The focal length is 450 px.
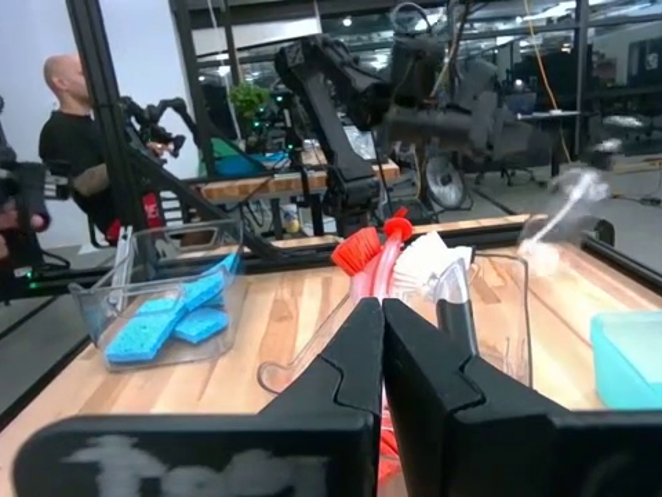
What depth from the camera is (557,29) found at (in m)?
4.125

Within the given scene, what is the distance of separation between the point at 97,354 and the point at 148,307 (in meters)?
0.082

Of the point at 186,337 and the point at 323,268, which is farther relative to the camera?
the point at 323,268

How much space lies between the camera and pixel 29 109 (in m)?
3.438

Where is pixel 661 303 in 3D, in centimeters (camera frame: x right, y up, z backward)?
(39.3, -6.5, -51.4)

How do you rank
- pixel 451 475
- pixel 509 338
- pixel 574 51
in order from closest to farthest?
pixel 451 475 → pixel 509 338 → pixel 574 51

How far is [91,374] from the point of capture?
0.516 m

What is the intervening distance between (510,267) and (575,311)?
157 millimetres

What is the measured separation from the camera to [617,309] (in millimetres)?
512

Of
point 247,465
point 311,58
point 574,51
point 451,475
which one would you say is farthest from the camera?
point 574,51

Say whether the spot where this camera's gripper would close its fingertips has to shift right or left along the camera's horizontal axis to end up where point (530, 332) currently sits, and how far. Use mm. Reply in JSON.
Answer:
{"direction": "right", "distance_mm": 210}

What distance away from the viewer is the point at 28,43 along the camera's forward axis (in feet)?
10.945

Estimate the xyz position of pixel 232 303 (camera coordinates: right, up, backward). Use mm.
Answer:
(-132, -73, -608)

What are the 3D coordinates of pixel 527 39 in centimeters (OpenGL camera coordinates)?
(185.7, 197.3, -413.8)

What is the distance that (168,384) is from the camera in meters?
0.481

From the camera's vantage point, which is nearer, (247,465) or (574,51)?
(247,465)

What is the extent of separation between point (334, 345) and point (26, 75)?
13.814 feet

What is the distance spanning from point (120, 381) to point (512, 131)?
1.702ft

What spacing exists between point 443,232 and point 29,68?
3775mm

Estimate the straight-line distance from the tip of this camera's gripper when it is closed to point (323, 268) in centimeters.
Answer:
66.2

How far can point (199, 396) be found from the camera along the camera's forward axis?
452mm

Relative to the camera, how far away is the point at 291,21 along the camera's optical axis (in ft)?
11.821

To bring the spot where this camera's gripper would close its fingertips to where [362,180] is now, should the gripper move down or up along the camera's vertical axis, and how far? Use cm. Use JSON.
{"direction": "up", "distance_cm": 12.9}

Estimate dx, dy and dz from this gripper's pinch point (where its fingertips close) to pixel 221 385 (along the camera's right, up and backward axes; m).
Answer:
(-0.127, -0.123, -0.357)

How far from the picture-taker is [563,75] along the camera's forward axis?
4218 millimetres

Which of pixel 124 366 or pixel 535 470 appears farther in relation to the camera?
pixel 124 366

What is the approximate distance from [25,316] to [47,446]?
3538 millimetres
